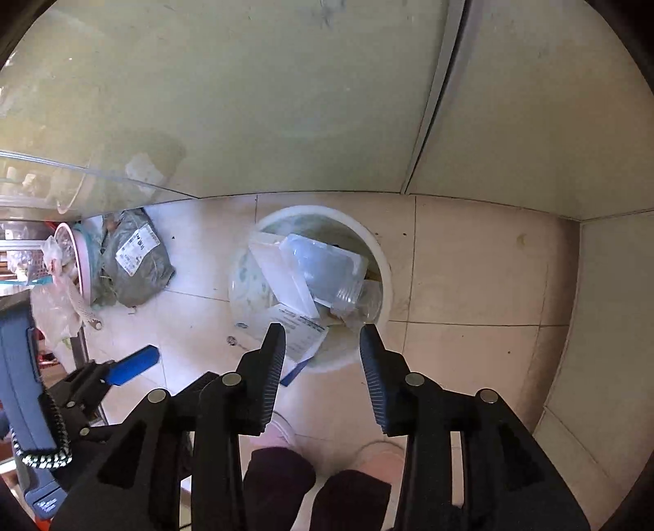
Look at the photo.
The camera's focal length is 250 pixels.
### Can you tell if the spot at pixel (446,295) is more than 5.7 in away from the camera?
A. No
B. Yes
B.

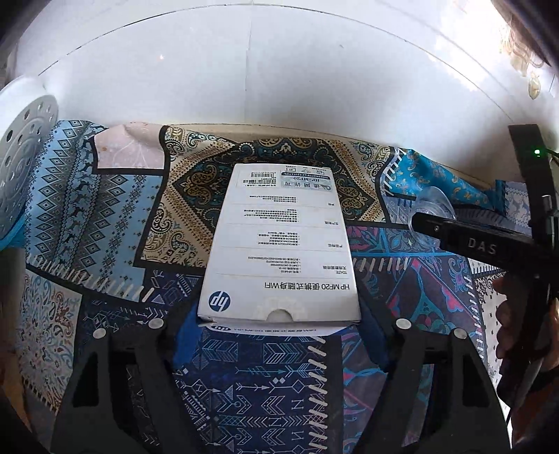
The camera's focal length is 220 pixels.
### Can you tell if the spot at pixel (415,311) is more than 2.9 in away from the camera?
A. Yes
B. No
A.

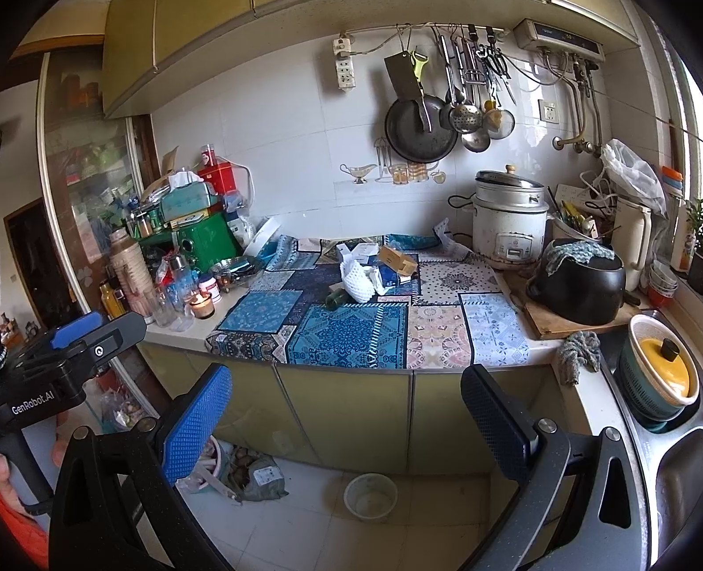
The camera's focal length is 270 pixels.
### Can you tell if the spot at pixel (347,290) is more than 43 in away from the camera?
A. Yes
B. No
B.

